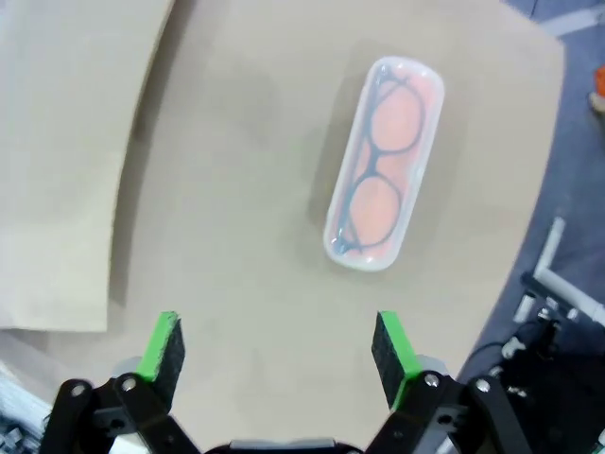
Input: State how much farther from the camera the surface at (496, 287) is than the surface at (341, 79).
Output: Around 1.8 inches
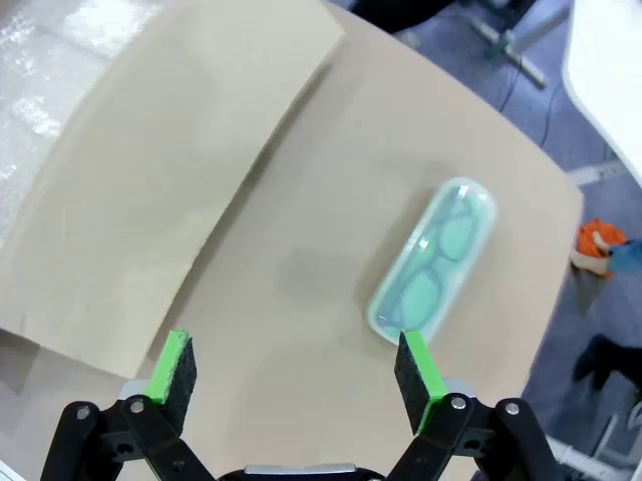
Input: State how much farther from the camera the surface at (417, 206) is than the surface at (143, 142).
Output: Around 4.5 inches
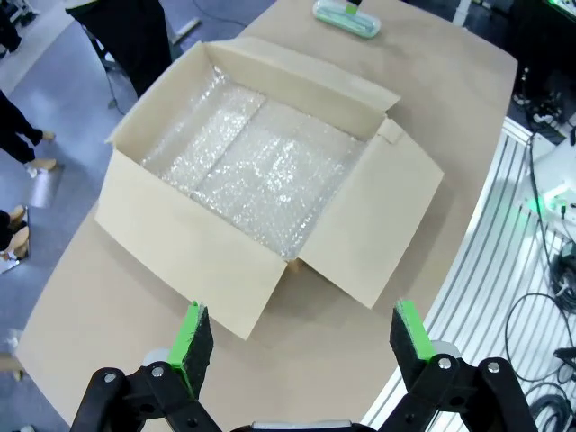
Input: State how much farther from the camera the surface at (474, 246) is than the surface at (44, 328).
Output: Around 5.2 inches
